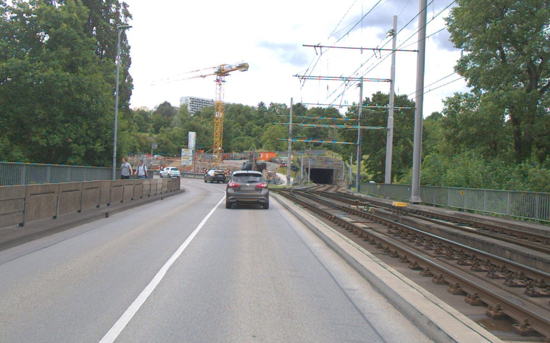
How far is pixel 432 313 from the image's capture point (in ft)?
19.2

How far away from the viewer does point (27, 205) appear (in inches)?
476

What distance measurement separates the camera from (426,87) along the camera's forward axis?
104ft

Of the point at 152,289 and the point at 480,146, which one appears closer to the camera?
the point at 152,289

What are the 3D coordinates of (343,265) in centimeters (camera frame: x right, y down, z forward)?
(111, 147, 967)

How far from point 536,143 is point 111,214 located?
53211 mm

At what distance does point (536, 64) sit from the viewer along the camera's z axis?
6371 cm

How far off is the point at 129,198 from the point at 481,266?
52.3 feet

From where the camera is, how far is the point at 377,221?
63.7 ft

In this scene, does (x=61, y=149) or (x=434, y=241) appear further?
(x=61, y=149)

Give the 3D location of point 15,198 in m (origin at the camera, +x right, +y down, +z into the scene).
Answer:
(-5.13, 0.51, 11.48)

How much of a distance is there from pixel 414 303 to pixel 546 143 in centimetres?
5874

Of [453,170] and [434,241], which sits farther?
[453,170]

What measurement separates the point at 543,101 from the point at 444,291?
165ft

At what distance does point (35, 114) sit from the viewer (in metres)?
29.9

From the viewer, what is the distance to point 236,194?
2298 centimetres

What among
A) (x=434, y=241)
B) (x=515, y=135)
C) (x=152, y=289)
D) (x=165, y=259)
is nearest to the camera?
(x=152, y=289)

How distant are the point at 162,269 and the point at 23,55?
25299 mm

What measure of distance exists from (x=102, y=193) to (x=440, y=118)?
47.7 metres

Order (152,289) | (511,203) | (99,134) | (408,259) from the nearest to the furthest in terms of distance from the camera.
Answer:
(152,289)
(408,259)
(511,203)
(99,134)

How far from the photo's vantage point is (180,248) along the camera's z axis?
11.1 metres

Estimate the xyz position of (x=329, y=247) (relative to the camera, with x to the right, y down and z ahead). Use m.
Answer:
(1.10, 1.47, 11.93)

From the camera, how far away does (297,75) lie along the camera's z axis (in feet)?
141
